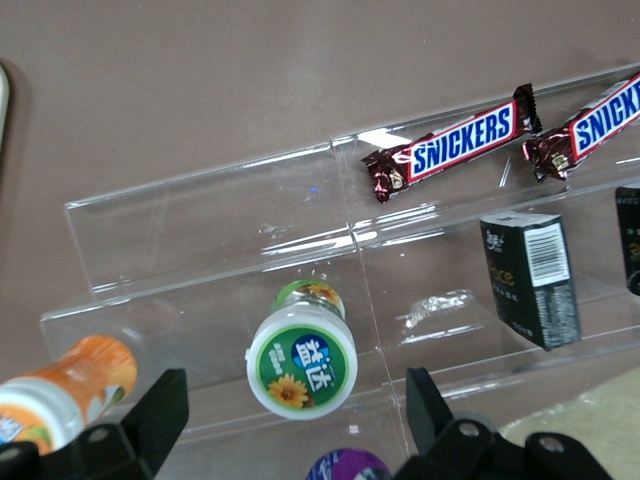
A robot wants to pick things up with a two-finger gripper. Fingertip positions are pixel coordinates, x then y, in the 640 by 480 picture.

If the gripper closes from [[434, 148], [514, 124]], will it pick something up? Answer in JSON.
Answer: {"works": false, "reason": "too_narrow"}

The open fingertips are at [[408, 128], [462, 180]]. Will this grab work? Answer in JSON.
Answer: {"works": true}

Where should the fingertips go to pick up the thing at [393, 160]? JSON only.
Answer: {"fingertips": [[430, 120], [456, 179]]}

